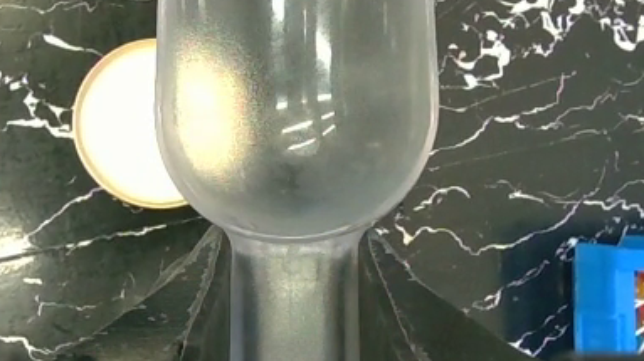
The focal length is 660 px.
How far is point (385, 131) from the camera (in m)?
0.139
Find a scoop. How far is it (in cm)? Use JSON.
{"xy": [300, 94], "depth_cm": 13.7}
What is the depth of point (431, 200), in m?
0.400
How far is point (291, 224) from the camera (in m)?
0.132
